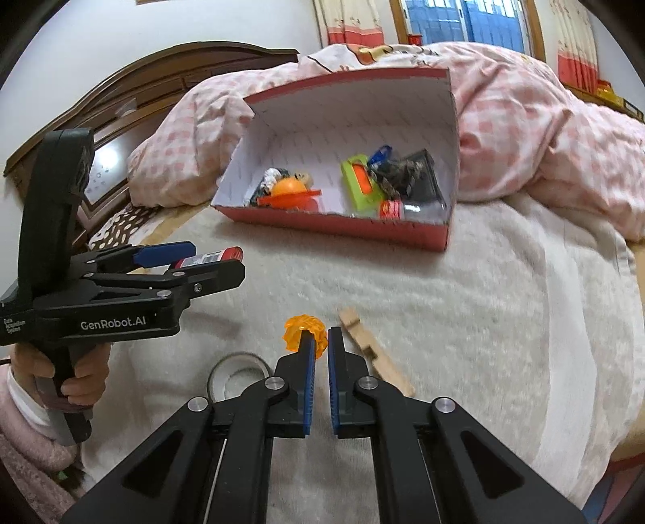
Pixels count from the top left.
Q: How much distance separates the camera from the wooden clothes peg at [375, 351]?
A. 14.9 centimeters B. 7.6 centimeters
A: A
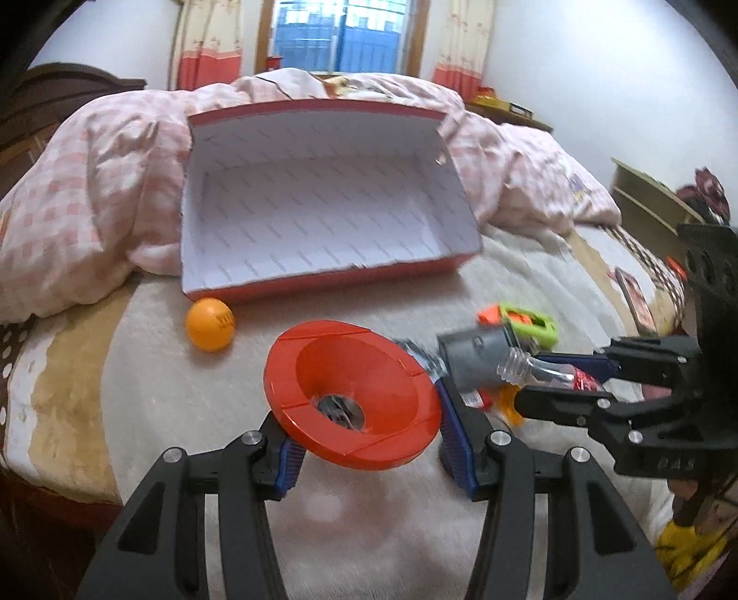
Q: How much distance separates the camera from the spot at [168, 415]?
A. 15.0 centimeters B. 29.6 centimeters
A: A
